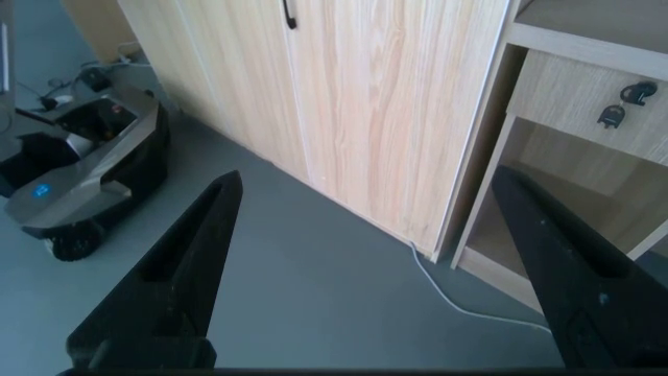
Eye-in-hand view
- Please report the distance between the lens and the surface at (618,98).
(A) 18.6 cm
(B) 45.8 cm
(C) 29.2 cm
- B
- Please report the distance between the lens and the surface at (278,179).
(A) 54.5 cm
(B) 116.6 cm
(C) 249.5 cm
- B
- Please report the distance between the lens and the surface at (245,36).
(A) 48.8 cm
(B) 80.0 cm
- B
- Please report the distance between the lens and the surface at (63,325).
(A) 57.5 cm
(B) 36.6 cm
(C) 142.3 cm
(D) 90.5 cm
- D
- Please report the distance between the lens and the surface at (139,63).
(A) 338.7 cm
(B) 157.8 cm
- B
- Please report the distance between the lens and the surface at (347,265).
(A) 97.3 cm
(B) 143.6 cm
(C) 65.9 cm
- A
